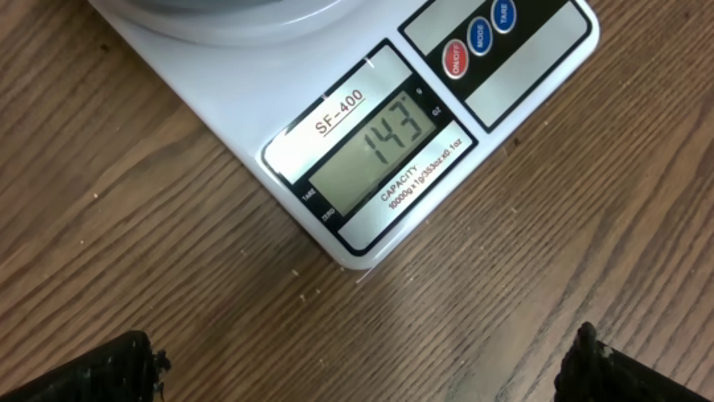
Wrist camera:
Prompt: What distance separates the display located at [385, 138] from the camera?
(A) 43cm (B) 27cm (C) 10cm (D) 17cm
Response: (D) 17cm

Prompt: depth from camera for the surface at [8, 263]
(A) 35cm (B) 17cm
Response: (B) 17cm

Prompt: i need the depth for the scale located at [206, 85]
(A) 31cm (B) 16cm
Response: (B) 16cm

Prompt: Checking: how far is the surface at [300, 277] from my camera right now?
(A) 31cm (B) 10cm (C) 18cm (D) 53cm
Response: (C) 18cm

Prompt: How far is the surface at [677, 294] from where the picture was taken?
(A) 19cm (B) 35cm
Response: (A) 19cm

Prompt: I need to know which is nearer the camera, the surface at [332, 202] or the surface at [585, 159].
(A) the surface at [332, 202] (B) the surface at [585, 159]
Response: (A) the surface at [332, 202]

